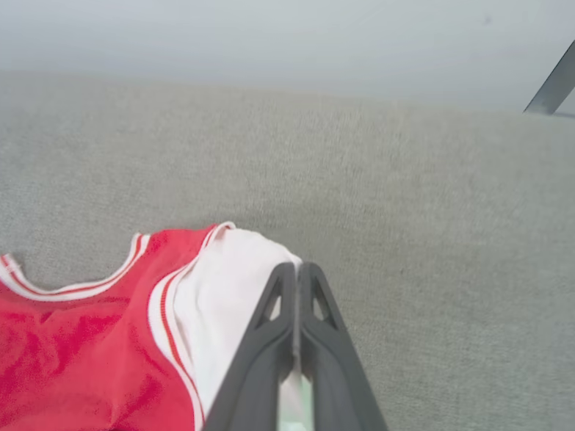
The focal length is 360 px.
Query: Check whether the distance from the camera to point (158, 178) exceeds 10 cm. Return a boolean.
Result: true
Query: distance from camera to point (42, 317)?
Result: roughly 23.7 cm
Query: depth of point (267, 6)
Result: roughly 43.7 cm
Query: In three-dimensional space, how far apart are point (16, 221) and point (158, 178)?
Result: roughly 13.0 cm
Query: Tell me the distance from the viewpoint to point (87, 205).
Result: roughly 31.5 cm
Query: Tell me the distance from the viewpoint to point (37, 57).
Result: roughly 60.6 cm
